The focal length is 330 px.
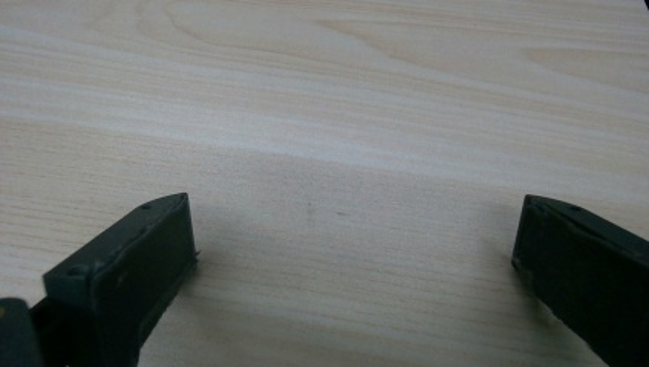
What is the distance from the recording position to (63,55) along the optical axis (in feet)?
0.438

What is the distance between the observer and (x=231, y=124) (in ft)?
0.393

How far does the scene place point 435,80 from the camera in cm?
13.0

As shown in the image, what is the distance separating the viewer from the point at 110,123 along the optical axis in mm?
119

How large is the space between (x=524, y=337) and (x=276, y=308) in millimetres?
68

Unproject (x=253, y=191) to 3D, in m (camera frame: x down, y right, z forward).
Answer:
(0.003, -0.023, 0.108)

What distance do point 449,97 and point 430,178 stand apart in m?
0.037

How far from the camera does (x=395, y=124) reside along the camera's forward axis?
0.120 meters

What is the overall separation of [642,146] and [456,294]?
89 mm

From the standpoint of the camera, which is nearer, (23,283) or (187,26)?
(23,283)

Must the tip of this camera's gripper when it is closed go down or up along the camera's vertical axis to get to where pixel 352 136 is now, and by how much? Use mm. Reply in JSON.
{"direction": "up", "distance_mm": 23}

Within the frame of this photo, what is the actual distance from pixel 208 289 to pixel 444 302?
0.067m

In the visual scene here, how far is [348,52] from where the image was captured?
13.6cm

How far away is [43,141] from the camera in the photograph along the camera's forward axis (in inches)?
4.55

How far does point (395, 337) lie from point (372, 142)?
0.062m

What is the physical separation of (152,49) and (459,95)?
125mm

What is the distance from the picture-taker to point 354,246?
0.330 feet

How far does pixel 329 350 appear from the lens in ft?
0.291

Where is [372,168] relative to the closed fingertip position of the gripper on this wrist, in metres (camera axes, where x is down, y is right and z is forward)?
(-0.011, 0.008, 0.000)

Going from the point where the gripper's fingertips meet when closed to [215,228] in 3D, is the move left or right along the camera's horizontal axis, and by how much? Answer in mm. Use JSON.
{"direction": "left", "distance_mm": 42}

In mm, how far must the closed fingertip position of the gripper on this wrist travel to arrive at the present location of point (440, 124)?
44

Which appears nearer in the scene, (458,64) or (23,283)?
(23,283)

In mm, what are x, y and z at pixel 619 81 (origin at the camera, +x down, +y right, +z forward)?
(-40, 116, 130)

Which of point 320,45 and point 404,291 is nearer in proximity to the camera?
point 404,291

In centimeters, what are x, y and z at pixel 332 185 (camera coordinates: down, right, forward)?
(0.1, 0.3, 10.9)
